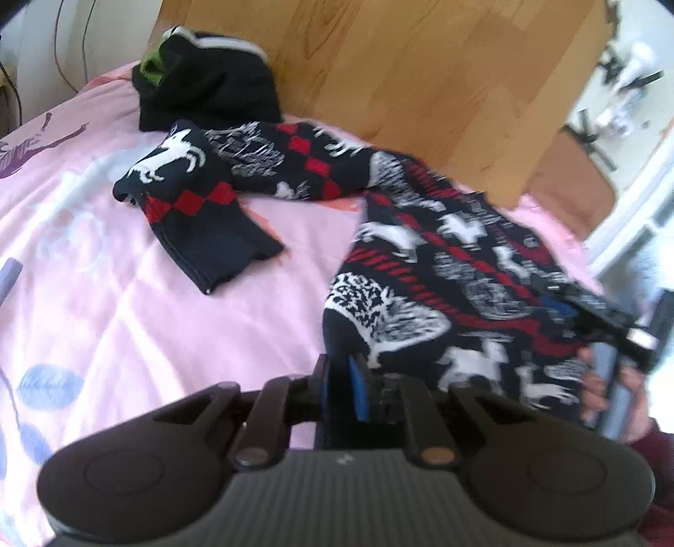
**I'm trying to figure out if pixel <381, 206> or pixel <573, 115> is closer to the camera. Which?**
Pixel <381, 206>.

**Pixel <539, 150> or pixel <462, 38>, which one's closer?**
Pixel <462, 38>.

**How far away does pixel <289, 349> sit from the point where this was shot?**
Around 171 millimetres.

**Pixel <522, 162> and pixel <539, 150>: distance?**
Around 48 millimetres.

